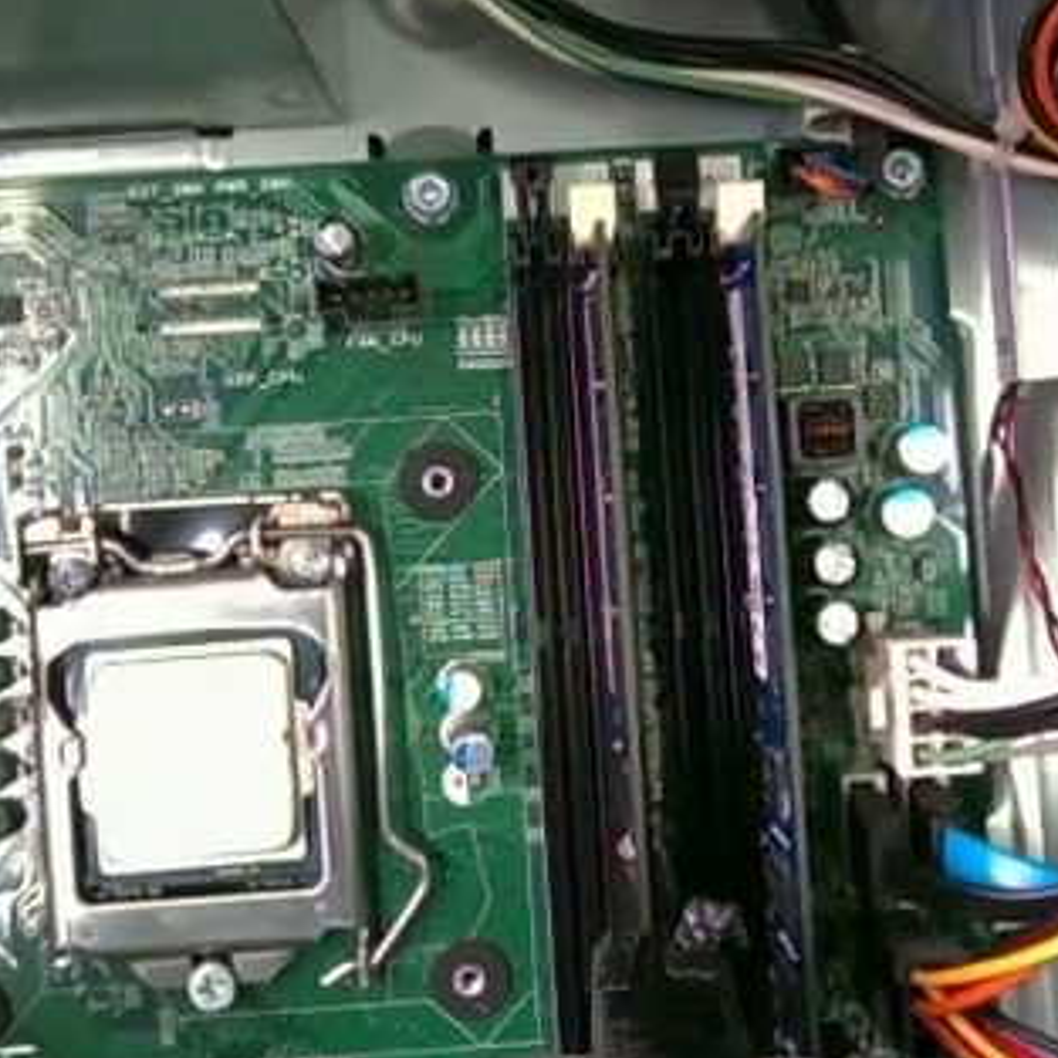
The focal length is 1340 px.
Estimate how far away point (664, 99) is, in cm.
21.4
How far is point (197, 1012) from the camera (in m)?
0.200
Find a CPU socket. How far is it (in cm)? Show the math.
Location: (197, 633)
Endpoints: (192, 505), (196, 954)
Apparent size = √((196 − 192)² + (954 − 505)²) = 449 px
Physical size ≈ 6.6 cm
Distance = focal length × physical size / apparent size = 1340 × 6.6 / 449 = 19.7 cm
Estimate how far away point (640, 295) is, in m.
0.200
